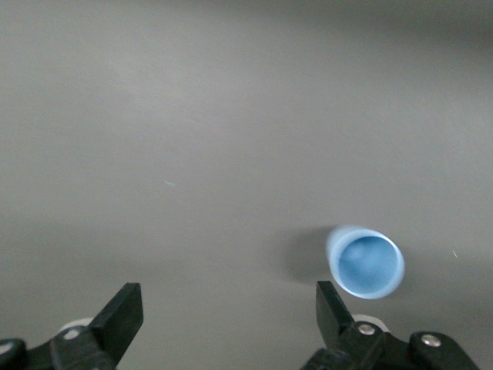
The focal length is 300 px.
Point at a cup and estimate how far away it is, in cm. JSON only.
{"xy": [365, 260], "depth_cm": 43.3}
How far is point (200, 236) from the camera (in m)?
0.468
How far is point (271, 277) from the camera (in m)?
0.460
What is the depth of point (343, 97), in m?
0.436
